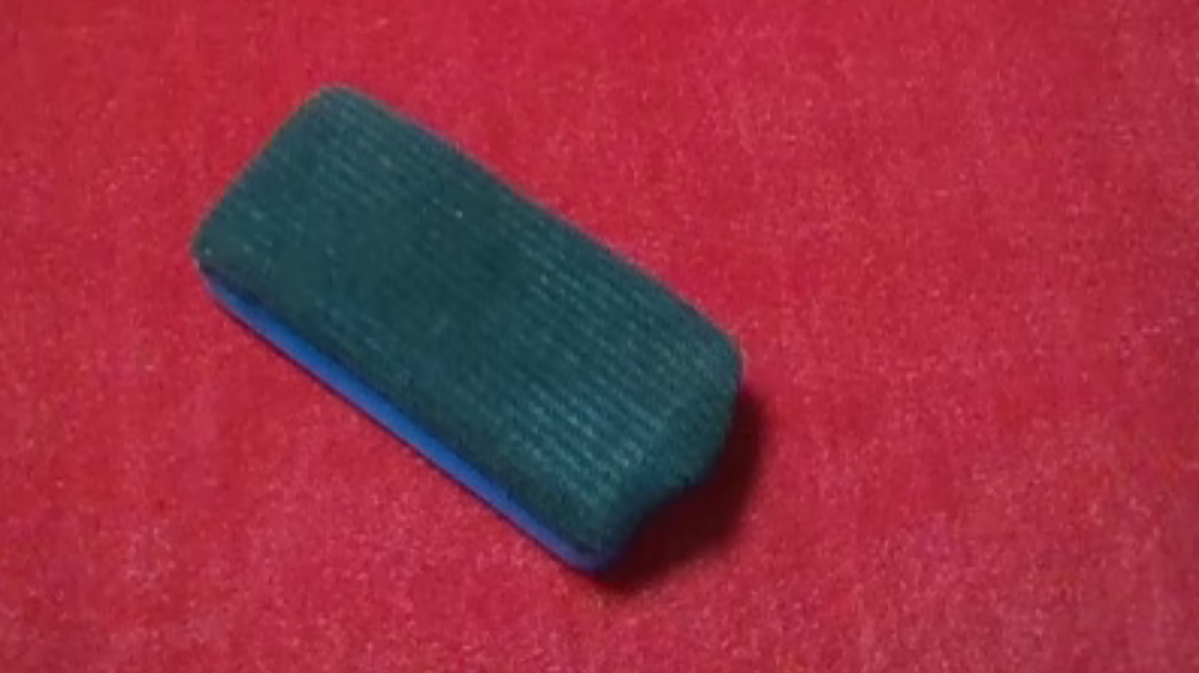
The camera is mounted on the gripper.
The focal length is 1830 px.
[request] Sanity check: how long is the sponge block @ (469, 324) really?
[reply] 0.115 m
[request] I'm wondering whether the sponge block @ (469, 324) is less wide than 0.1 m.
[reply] yes
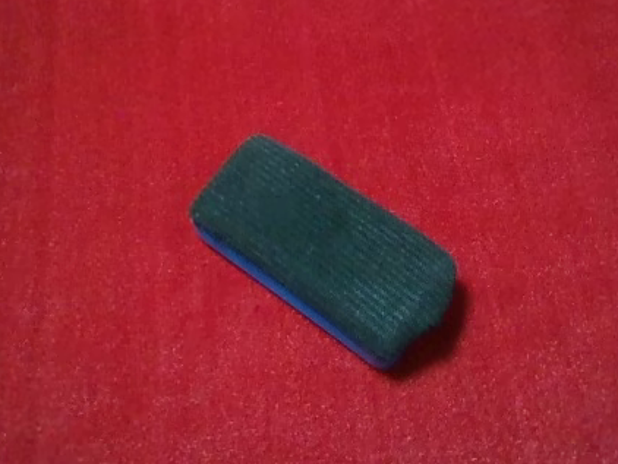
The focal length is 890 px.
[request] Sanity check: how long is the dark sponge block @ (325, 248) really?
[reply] 0.116 m
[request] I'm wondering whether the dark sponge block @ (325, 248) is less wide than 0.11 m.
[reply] yes
